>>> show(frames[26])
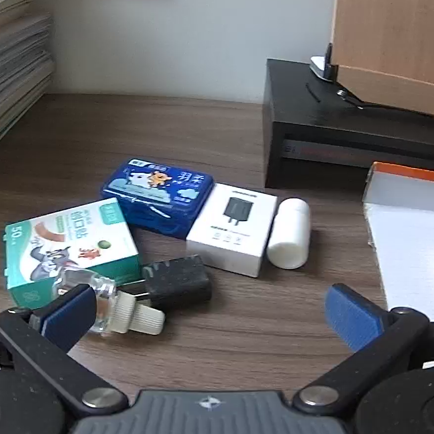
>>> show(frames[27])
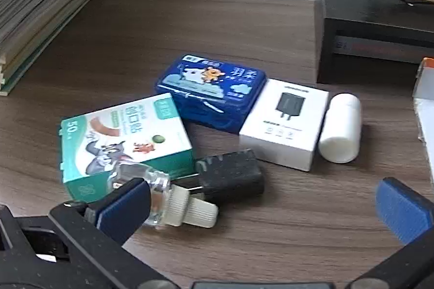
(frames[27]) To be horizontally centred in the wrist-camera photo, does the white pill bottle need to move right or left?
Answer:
left
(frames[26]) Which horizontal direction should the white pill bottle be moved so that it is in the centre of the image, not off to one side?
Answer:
left
